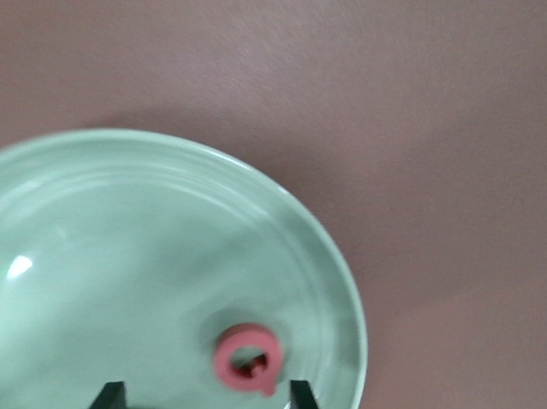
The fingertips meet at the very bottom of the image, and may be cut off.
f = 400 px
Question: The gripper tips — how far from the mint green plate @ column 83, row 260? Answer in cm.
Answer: 7.8 cm

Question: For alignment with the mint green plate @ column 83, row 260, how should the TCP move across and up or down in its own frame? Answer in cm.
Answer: left by 5.4 cm, then up by 5.4 cm

